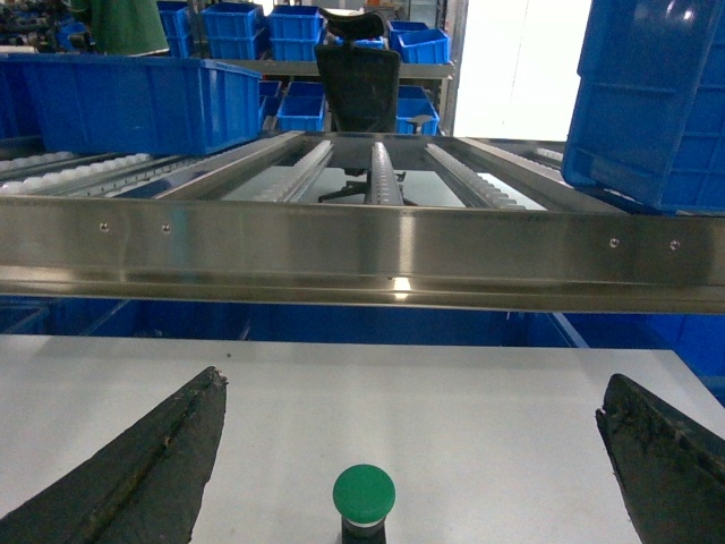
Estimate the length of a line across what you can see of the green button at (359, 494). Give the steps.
Physical size ≈ 3.6 cm
Edge pixels: (333, 494), (394, 494)
Size in pixels = 394 - 333 = 61 px
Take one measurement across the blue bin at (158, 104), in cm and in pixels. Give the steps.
Physical size ≈ 45.6 cm
Edge pixels: (35, 102), (256, 107)
Size in pixels = √((256 - 35)² + (107 - 102)²) = 221 px
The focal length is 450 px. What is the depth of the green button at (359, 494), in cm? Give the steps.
Depth = focal length · physical size / size in pixels = 450 · 3.6 / 61 = 26.6 cm
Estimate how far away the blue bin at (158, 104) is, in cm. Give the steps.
Depth = focal length · physical size / size in pixels = 450 · 45.6 / 221 = 92.9 cm
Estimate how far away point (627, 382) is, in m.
0.09
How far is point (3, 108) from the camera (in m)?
0.86
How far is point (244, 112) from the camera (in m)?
1.08
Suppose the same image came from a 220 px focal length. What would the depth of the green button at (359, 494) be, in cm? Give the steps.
Depth = focal length · physical size / size in pixels = 220 · 3.6 / 61 = 13.0 cm
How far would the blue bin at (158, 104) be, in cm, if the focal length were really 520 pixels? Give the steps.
Depth = focal length · physical size / size in pixels = 520 · 45.6 / 221 = 107.3 cm
